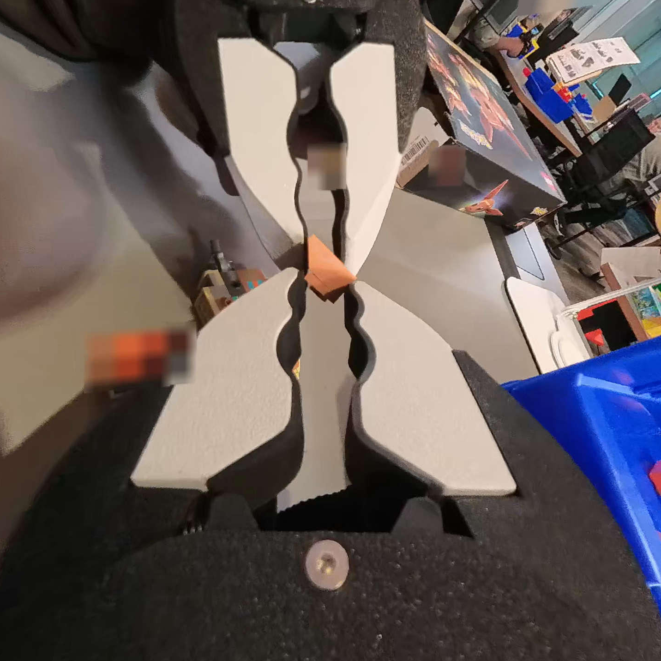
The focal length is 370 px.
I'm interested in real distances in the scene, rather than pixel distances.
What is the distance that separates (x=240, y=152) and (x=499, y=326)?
35.4 cm

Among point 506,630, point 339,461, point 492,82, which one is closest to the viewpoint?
point 506,630

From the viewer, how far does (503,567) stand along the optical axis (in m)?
0.053

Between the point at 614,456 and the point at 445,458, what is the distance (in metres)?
0.093

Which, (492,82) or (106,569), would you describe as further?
(492,82)

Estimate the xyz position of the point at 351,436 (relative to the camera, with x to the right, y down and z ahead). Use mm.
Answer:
(4, 21, 77)

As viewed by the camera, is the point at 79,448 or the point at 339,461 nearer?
the point at 79,448

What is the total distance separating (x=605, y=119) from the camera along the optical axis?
3.806m

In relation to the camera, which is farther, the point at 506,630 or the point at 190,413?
the point at 190,413

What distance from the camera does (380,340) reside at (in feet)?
0.319

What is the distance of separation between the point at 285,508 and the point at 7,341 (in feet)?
0.457

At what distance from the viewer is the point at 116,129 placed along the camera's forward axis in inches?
8.31

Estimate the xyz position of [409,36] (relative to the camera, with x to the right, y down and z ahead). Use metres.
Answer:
(0.031, -0.114, 0.137)

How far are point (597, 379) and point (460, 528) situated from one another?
109mm

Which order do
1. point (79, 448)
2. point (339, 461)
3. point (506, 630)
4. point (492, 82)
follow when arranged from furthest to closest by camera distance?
point (492, 82)
point (339, 461)
point (79, 448)
point (506, 630)

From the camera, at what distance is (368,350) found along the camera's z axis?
0.096 m

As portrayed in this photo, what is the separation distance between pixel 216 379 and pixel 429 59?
0.454 meters

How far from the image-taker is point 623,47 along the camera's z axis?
229.2 centimetres

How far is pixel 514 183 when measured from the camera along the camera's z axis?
1.414 ft

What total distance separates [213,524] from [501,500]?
0.047 m

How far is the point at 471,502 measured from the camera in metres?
0.064

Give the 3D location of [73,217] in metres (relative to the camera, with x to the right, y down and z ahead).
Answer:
(-0.126, -0.056, 0.178)

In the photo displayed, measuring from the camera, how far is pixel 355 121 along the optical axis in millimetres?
137
